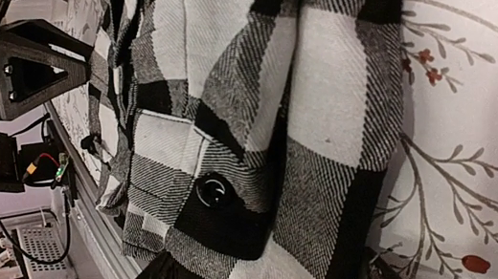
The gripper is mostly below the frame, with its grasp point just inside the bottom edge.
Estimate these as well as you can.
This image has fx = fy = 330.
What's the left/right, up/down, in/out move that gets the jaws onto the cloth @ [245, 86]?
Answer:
0.5 centimetres left / 5.5 centimetres up / 1.4 centimetres forward.
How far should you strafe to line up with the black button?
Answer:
1.7 centimetres left.
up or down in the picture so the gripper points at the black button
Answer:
Up.
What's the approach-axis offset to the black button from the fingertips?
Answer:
2.0 centimetres.
